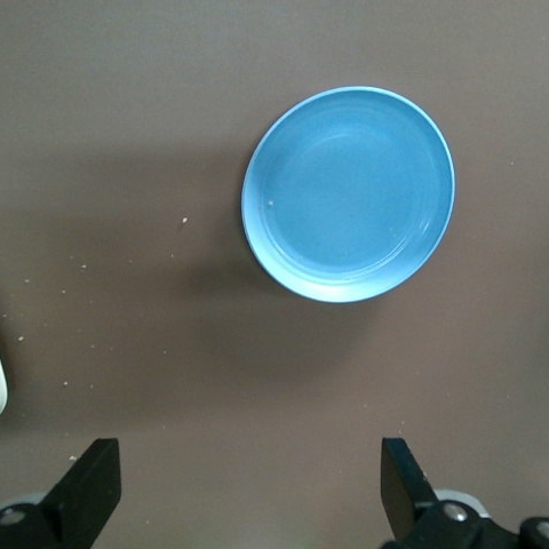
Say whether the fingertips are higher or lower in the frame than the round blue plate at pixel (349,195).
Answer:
The fingertips are lower in the frame.
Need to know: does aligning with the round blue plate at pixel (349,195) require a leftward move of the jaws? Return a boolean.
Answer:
false
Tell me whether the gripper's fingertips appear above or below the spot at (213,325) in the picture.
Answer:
The gripper's fingertips appear below the spot at (213,325) in the picture.
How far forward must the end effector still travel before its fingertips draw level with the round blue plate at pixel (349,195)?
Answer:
26.6 centimetres in the pointing direction.
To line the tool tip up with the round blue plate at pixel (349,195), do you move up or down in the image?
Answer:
Up in the wrist-cam view.
